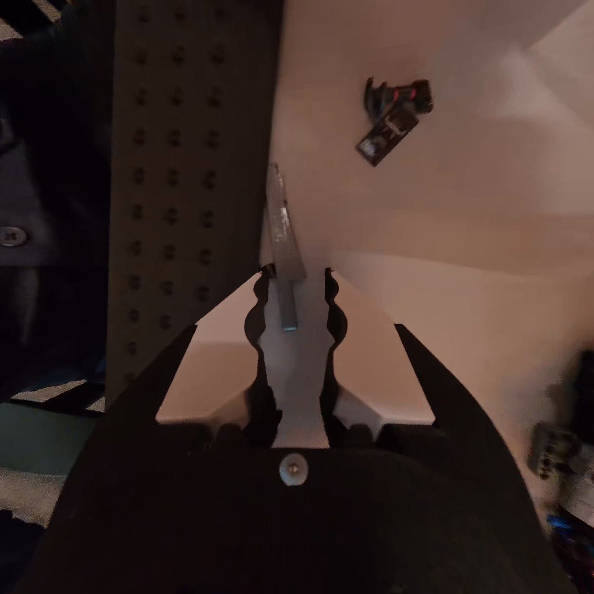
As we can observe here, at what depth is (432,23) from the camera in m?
0.135

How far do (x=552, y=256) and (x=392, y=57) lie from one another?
0.141 meters

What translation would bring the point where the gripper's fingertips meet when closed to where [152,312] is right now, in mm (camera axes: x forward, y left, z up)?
(3, 90, -25)

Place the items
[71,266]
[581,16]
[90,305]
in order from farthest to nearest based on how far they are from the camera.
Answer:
[90,305], [71,266], [581,16]

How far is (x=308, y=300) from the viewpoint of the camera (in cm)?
16.1

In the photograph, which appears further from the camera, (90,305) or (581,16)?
(90,305)

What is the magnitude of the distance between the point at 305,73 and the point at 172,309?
0.529 feet

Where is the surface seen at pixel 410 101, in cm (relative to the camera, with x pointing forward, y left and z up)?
(13.8, -6.3, 10.8)

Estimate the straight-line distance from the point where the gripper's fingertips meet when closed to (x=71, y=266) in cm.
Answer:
18.4

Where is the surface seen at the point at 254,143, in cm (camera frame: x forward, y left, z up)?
(14.2, 2.4, 8.8)

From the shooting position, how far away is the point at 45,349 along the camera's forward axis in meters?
0.208

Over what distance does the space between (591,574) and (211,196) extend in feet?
0.959

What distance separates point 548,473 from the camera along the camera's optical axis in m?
0.142

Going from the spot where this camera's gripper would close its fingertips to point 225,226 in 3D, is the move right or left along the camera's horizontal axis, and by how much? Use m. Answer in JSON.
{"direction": "left", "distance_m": 0.041}

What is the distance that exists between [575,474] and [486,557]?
127 mm

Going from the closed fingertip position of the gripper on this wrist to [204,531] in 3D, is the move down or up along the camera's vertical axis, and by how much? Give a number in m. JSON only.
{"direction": "down", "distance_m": 0.054}

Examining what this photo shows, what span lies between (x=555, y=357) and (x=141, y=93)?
0.279 meters

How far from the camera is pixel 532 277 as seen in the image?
0.456ft

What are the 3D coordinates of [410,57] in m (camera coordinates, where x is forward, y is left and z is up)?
(0.138, -0.063, 0.133)

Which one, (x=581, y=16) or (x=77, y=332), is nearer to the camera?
(x=581, y=16)

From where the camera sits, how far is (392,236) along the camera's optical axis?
149 millimetres

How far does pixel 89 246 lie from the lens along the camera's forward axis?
208 mm

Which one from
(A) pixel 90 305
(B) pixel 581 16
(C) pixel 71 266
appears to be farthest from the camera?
(A) pixel 90 305

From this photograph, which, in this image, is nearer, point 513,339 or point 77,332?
point 513,339

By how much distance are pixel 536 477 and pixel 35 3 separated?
65.6cm

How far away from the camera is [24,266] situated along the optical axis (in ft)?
0.556

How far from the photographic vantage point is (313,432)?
0.168 meters
